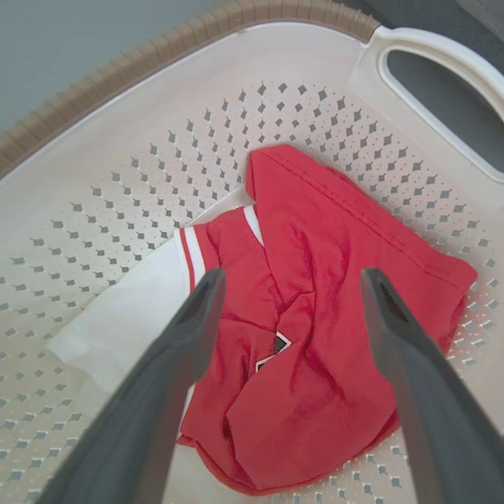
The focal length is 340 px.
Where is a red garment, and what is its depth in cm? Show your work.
Pixel: (285, 418)
Endpoints: (200, 455), (379, 206)
Apparent size = √((379 - 200)² + (455 - 206)²) = 307 px
Physical size ≈ 21.6 cm
Distance = focal length × physical size / apparent size = 340 × 21.6 / 307 = 23.9 cm
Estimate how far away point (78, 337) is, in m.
0.224
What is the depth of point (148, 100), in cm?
17.3
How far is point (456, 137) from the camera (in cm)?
19.5
